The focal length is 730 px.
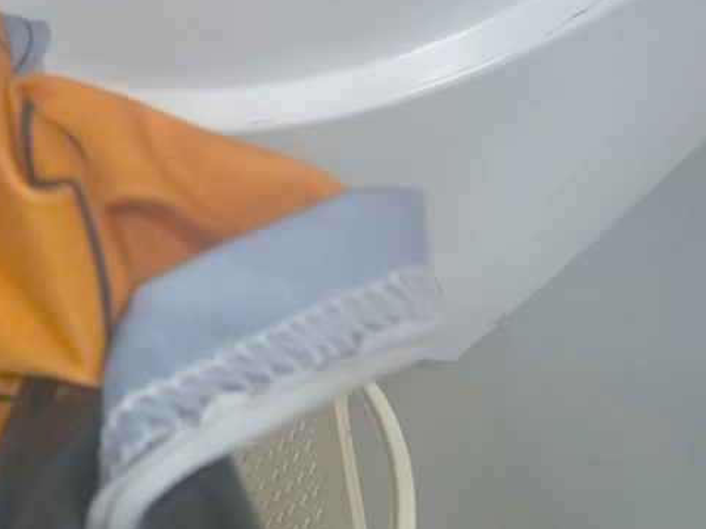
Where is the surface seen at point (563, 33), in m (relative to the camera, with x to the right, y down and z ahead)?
(0.080, -0.092, 0.313)

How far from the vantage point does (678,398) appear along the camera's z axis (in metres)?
0.657

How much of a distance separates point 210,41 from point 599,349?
1.502 ft

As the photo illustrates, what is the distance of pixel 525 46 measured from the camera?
0.316m

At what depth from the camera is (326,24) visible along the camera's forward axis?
0.305 metres

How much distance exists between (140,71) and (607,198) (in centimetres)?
25.2

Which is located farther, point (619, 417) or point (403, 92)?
point (619, 417)

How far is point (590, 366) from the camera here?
0.643 meters

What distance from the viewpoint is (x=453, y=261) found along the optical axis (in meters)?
0.456

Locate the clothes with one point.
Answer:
(11, 211)

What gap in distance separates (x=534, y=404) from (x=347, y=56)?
36.1 cm

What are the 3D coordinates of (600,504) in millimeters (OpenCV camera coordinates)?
(156, 159, 573)

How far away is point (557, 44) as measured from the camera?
0.318 meters

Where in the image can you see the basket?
(394, 489)

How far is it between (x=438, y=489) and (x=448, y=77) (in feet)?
1.000

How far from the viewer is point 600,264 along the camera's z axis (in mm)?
713

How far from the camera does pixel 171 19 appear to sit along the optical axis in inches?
11.26
